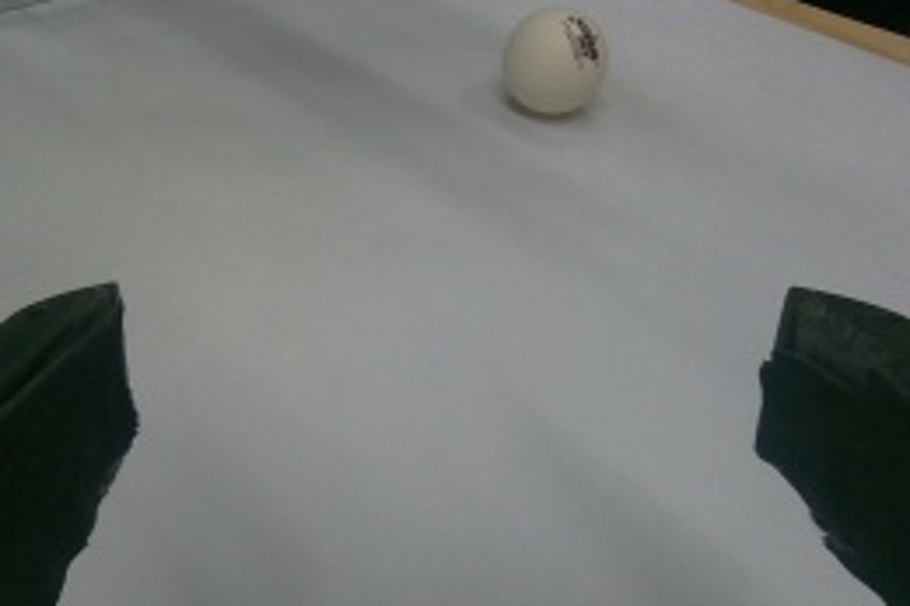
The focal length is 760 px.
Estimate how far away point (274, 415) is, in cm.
18.5
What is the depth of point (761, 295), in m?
0.23
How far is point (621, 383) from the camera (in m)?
0.20
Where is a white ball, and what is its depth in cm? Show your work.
Pixel: (554, 61)
Opposite edges: (556, 8), (556, 113)
Size in pixels = 113 - 8 = 105 px
Physical size ~ 3.8 cm
Depth = focal length * physical size / size in pixels = 760 * 3.8 / 105 = 27.5 cm
